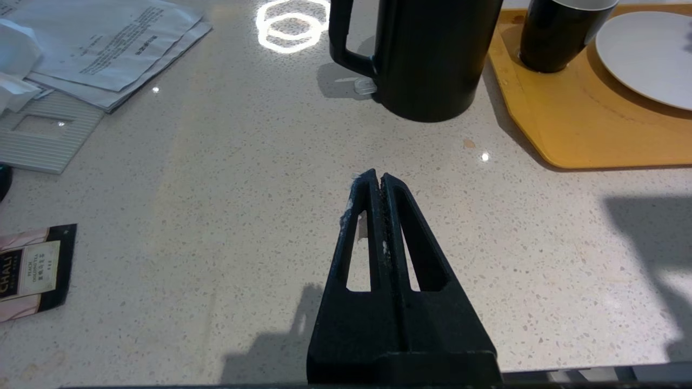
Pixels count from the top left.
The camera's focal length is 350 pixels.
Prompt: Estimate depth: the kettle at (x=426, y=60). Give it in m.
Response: 0.364 meters.

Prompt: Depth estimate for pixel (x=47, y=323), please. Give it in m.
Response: 0.310 meters.

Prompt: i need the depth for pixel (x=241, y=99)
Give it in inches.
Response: 17.7 inches.

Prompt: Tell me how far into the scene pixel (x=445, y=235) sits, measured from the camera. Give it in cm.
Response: 35.0 centimeters.

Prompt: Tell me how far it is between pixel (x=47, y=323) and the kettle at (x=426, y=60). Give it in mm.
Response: 436 millimeters.

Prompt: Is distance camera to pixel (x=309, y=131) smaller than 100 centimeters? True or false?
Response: True.

